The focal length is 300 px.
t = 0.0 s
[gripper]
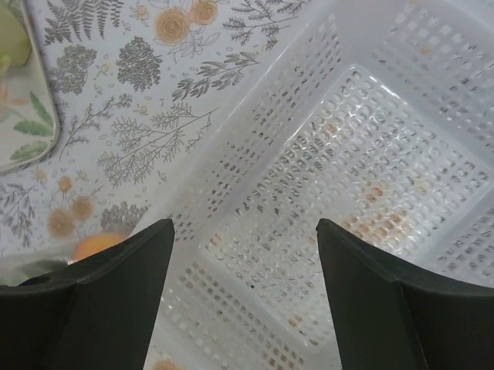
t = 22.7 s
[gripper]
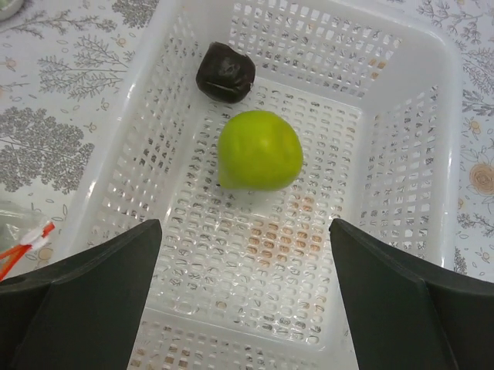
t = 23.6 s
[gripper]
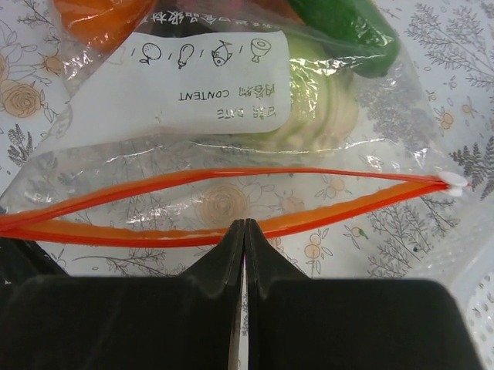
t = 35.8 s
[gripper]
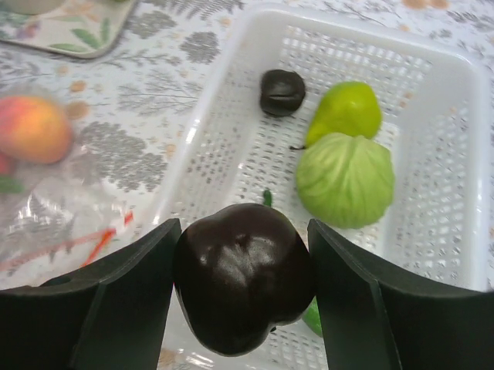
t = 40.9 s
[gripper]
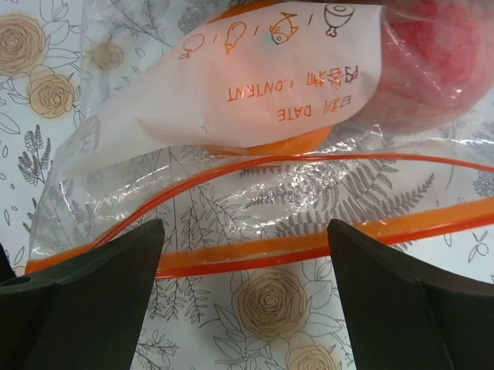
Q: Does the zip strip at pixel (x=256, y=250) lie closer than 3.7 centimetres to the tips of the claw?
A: yes
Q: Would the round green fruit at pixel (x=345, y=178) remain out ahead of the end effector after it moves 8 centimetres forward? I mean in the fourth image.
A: yes
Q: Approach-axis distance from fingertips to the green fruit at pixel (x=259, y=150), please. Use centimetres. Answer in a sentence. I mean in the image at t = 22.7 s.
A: Counting only the direction the gripper points, the green fruit at pixel (x=259, y=150) is ahead of the jaw tips by 9.6 centimetres.
